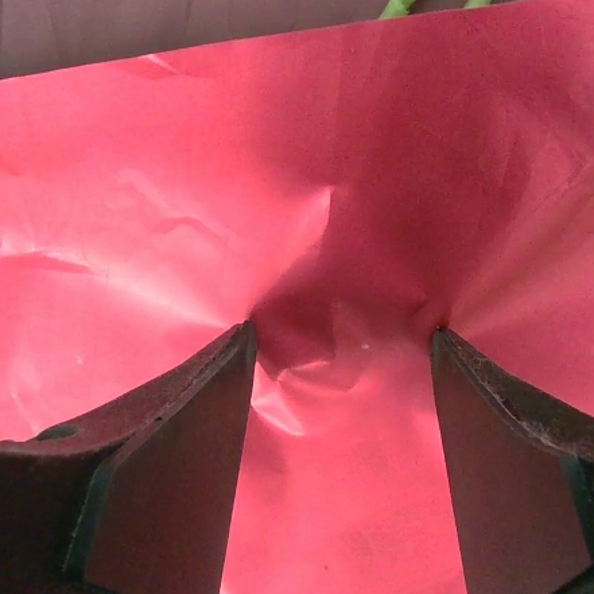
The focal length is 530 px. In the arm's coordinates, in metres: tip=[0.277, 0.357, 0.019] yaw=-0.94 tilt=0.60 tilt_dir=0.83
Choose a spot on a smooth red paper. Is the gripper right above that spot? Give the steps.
Smooth red paper: at (525, 175)
Going straight down, the gripper lands at: (342, 334)
Offset right in the picture ≈ 0.047 m
Offset up in the picture ≈ 0.045 m
Picture right, in the arm's axes = (cos(yaw), sin(yaw)) = (cos(-0.94), sin(-0.94)) = (0.590, -0.808)
Picture up, in the arm's axes = (-sin(yaw), cos(yaw)) = (0.808, 0.590)
Move = offset right · picture right + offset up · picture up = 0.047 · (0.590, -0.808) + 0.045 · (0.808, 0.590) = (0.064, -0.011) m
Goal = tip + move = (0.277, 0.357) + (0.064, -0.011) = (0.341, 0.346) m
Length of the move = √(0.064² + (-0.011)²) = 0.065 m
Lined up (within 0.02 m)? 0.065 ≥ 0.02, so no
